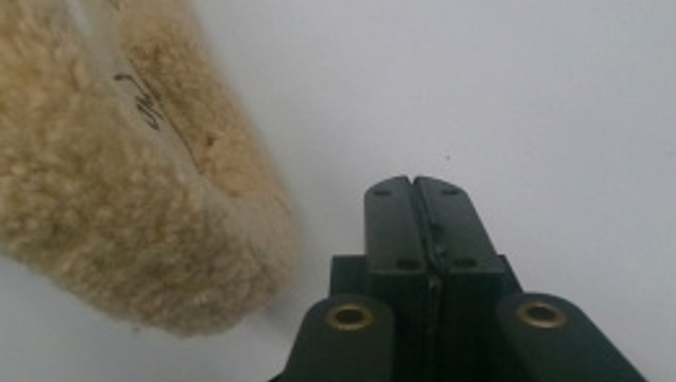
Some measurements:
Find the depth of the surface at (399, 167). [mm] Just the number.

204

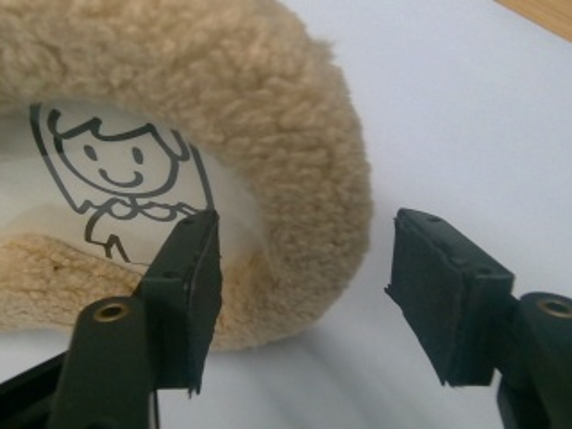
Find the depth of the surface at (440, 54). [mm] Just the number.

217

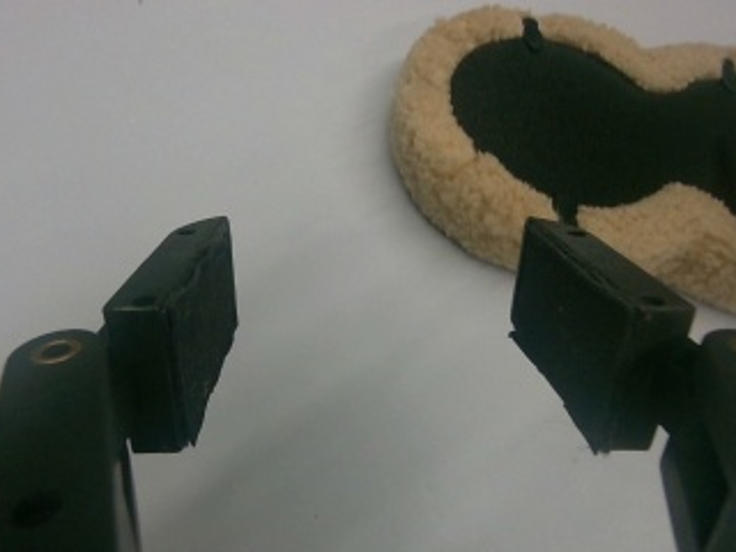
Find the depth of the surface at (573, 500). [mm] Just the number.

154

